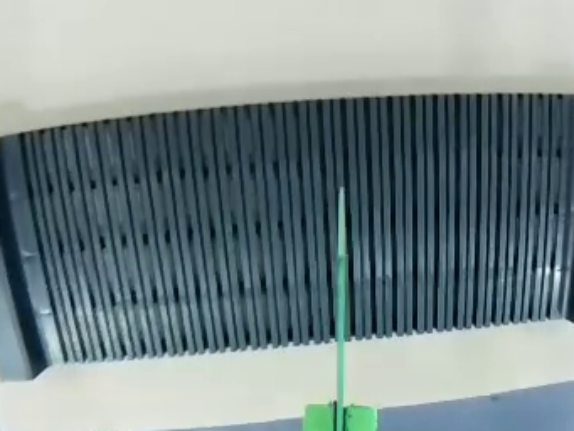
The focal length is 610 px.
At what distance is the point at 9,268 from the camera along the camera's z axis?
0.403 m

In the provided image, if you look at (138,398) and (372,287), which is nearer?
(372,287)

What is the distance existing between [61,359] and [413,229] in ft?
0.937

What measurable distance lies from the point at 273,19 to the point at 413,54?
102mm

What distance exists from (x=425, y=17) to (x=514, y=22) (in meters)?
0.069

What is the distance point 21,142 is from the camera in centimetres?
39.7

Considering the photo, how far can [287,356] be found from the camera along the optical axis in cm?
46.8

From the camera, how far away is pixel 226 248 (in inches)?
16.76

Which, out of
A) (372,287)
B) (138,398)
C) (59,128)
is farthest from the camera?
(138,398)

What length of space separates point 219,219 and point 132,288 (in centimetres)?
8.5

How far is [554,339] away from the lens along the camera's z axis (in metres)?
0.477

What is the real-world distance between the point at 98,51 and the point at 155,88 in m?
0.050

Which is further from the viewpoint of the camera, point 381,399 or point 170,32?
point 381,399

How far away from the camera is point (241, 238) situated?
0.422 meters

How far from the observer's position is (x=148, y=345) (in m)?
0.441

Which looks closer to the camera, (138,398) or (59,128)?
(59,128)

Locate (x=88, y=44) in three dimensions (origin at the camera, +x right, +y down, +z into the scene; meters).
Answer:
(-0.142, -0.123, 0.405)

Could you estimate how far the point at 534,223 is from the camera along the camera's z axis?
0.430m

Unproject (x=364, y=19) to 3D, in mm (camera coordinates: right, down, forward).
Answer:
(53, -139, 409)

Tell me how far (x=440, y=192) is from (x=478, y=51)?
0.110m

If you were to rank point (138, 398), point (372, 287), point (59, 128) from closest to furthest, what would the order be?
point (59, 128) → point (372, 287) → point (138, 398)

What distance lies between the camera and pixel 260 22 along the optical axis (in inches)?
16.01

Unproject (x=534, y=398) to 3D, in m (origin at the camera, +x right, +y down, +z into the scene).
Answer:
(0.702, 0.511, 1.558)
